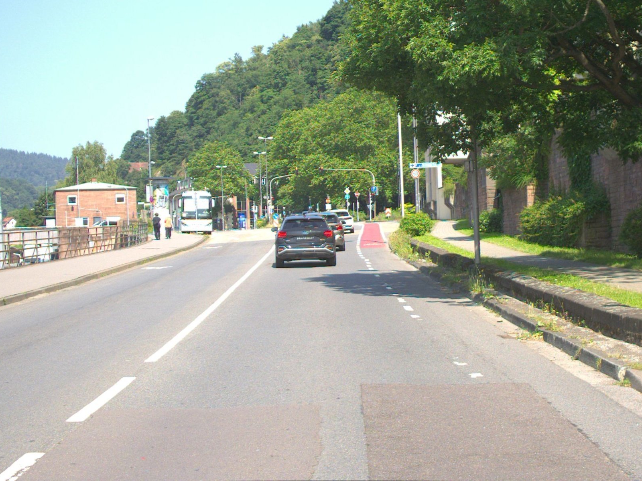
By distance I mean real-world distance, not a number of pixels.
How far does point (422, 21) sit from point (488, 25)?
1109mm

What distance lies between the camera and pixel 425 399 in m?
11.3

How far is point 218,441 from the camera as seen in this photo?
9.41 metres

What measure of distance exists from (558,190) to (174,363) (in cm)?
3535

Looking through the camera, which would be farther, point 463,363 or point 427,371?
point 463,363

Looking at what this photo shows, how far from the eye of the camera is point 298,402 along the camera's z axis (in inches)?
441

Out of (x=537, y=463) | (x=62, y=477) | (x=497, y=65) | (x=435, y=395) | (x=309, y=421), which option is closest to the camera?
(x=62, y=477)

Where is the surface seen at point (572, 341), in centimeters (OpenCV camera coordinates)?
(286, 114, 1560)

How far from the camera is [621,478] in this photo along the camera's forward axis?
7.98 meters

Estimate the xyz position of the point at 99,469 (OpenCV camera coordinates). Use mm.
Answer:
(-1334, 1370, 8304)

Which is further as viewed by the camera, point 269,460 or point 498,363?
point 498,363

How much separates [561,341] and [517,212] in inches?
1519

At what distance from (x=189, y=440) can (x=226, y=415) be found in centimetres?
106

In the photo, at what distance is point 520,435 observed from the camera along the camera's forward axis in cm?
950

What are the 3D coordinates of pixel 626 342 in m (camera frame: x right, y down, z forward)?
(3.29, 1.10, 14.80)

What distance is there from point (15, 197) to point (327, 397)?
33.0m

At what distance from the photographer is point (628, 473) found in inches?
323

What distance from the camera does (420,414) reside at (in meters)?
10.5

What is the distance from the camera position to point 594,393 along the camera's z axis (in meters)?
11.8

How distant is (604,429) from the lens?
981 cm

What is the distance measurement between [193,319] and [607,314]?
7.16 m

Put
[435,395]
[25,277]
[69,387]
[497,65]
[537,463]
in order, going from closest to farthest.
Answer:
[537,463] → [435,395] → [69,387] → [497,65] → [25,277]

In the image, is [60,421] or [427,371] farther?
[427,371]
